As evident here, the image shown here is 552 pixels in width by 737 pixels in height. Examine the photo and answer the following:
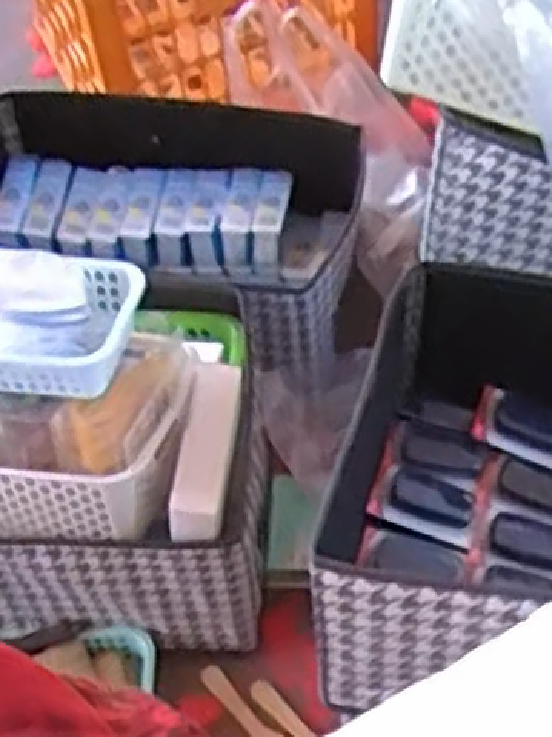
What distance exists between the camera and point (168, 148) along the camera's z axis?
129.2cm

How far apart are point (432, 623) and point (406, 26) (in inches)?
18.20

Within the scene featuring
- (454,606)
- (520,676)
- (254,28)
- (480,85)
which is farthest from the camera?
(254,28)

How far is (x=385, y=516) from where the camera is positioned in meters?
0.839

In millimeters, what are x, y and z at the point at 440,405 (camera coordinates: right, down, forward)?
(135, 31, 891)

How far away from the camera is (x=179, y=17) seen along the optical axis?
145.8 centimetres

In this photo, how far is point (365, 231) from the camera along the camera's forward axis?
4.118ft

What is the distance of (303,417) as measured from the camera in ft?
3.657

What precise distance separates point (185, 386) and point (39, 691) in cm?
62.6

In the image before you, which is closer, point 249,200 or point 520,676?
point 520,676

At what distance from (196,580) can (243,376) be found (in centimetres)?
18.4

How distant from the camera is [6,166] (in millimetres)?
1268

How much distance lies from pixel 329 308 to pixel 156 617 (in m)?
0.355

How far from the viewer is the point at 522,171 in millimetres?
902

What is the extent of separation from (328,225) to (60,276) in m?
0.457

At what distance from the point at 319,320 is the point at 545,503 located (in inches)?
13.26

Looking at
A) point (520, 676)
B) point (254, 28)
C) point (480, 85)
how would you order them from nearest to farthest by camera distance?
point (520, 676), point (480, 85), point (254, 28)

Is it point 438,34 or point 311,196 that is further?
point 311,196

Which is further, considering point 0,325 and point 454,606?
point 0,325

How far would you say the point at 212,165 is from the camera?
1.295m

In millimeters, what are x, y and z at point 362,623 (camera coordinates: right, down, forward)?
(55, 163, 682)

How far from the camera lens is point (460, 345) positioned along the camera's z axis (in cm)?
86.9

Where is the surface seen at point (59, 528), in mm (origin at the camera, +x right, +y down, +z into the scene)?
(-172, 128, 862)
